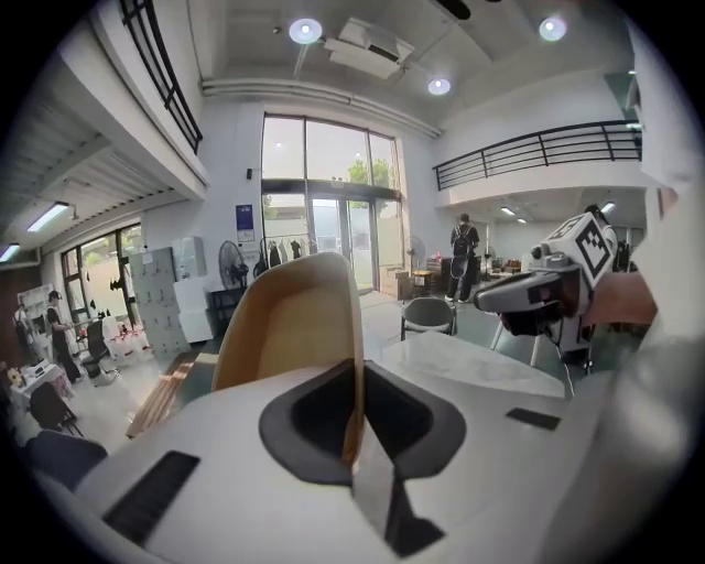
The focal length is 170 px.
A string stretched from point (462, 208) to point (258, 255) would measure 6.0 m.
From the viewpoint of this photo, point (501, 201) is 3.3 m away.
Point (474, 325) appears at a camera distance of 2.2 m.
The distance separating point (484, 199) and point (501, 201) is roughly 0.6 m.
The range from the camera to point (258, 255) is 2.8 m.
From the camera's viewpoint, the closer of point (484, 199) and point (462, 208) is point (484, 199).
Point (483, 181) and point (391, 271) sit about 3.2 m from each other.
